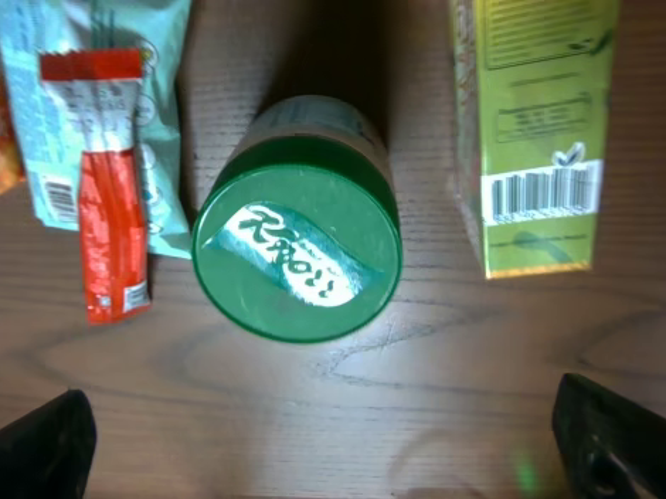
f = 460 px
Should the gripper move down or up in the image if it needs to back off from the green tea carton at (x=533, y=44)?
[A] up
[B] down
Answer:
B
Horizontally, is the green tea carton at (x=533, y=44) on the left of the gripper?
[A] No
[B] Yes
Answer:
A
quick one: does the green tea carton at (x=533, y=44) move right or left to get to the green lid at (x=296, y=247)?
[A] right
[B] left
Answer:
B
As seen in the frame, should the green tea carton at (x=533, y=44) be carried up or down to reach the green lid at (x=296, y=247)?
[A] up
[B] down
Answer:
B
